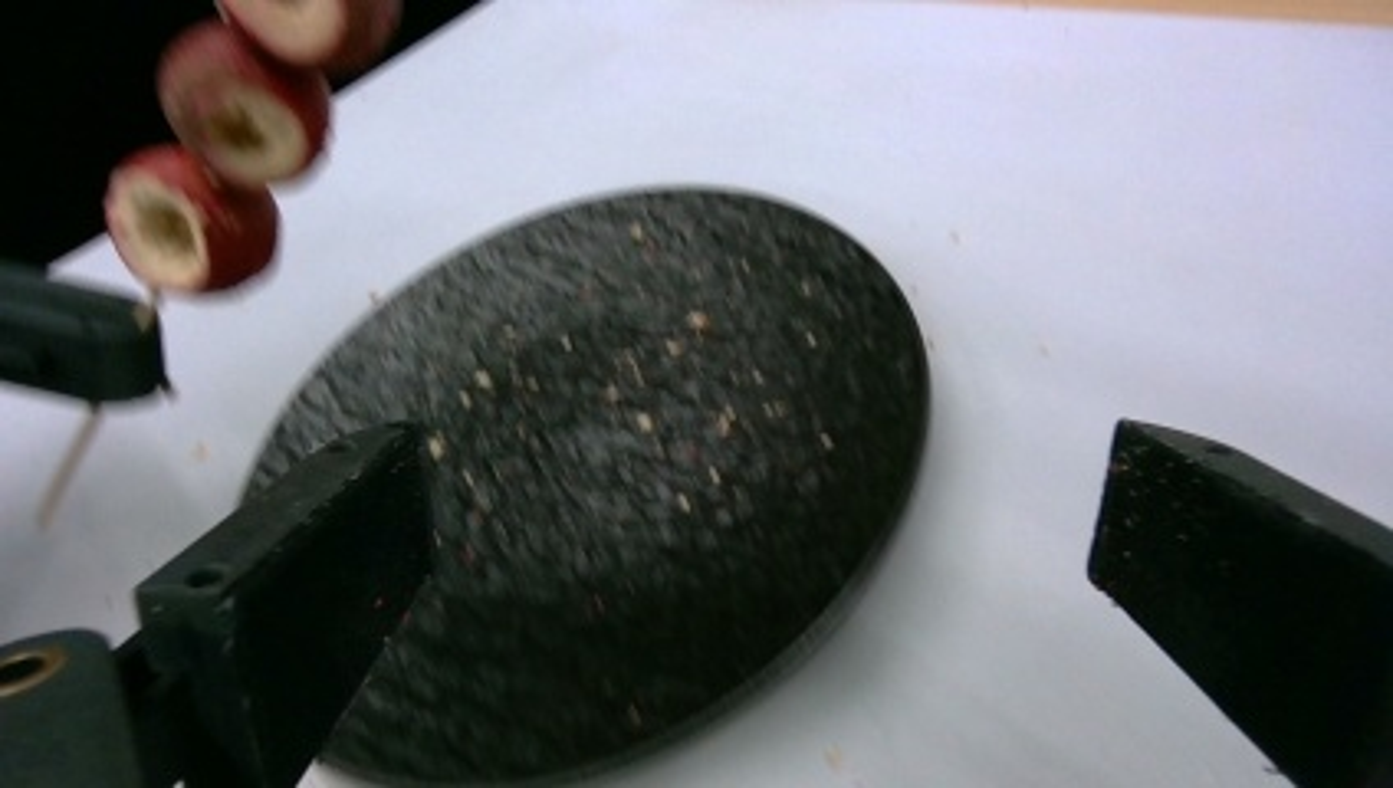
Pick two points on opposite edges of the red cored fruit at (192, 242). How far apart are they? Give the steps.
Actual span: about 2.7 cm
Edges: (192, 155), (192, 290)
Span in the image = 290 - 155 = 135 px
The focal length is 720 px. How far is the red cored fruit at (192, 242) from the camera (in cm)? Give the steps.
Distance = focal length * actual span / span in the image = 720 * 2.7 / 135 = 14.4 cm
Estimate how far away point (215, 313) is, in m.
0.352
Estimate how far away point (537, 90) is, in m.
0.425
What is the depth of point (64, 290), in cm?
16.7
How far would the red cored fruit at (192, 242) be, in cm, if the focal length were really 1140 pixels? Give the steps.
Distance = focal length * actual span / span in the image = 1140 * 2.7 / 135 = 22.8 cm
